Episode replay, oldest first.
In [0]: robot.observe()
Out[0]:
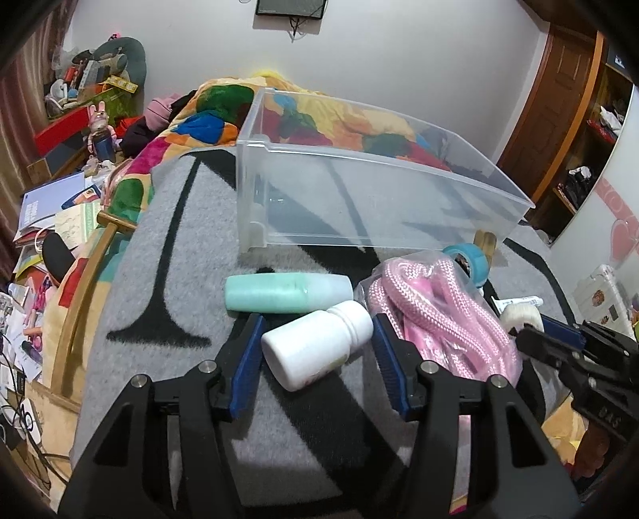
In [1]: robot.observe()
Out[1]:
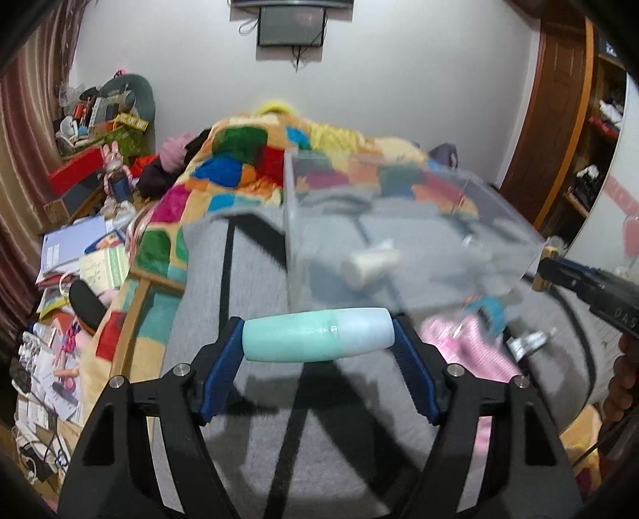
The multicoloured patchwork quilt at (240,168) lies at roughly 599 mm from the camera.
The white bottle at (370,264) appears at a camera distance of 147 mm.
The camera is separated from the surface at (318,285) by 153 mm.
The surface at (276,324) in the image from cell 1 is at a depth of 108 mm.
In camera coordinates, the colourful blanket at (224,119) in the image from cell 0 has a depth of 541 mm.
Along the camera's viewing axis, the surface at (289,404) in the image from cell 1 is 135 mm out.
